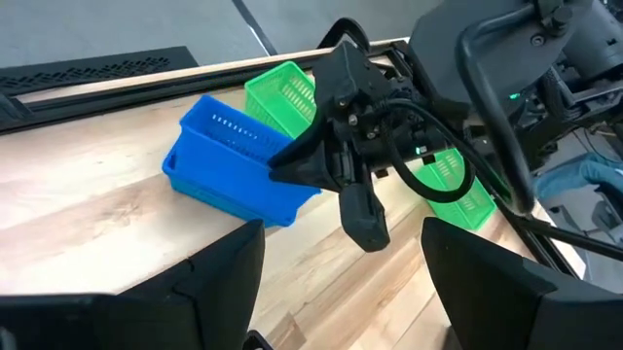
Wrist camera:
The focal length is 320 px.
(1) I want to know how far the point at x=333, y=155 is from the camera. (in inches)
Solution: 10.5
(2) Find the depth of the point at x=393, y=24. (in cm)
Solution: 294.5
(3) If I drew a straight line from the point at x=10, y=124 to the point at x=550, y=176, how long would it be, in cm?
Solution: 326.6
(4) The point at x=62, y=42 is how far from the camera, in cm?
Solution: 131.2
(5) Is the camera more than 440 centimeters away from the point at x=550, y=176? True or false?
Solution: false
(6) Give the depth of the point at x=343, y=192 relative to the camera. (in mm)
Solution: 228
